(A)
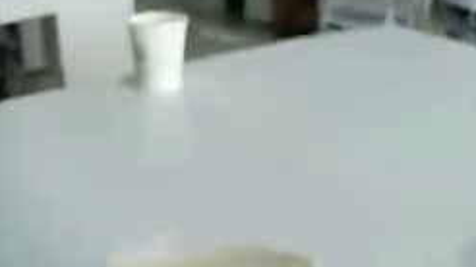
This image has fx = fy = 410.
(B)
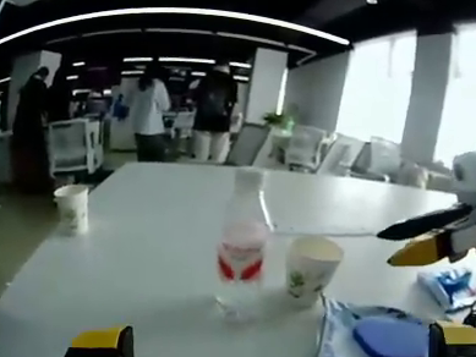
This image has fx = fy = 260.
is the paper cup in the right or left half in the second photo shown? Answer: right
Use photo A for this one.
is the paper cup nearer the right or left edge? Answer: left
